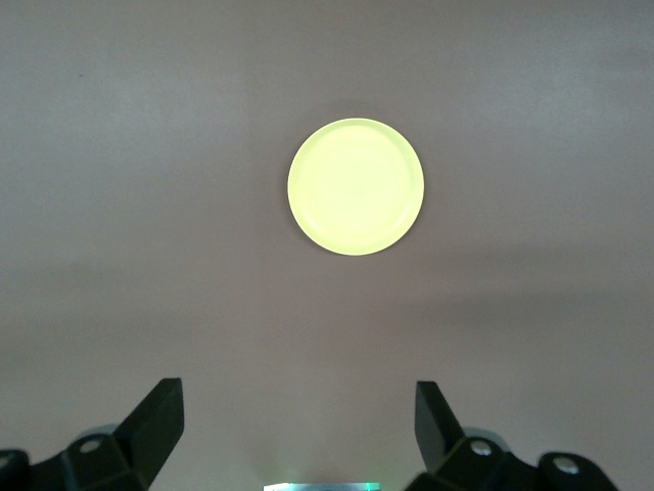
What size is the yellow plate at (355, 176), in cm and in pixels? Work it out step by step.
Real span ≈ 18.4 cm
Edge pixels: (355, 119), (355, 255)
Span in the image = 255 − 119 = 136 px
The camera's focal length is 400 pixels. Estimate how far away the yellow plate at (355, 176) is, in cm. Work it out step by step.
Depth = focal length × real span ÷ span in the image = 400 × 18.4 ÷ 136 = 54.1 cm
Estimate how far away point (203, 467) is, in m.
0.644
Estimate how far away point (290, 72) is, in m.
0.522
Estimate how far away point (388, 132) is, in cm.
52.1
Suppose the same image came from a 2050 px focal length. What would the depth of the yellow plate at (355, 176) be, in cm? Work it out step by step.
Depth = focal length × real span ÷ span in the image = 2050 × 18.4 ÷ 136 = 277.4 cm
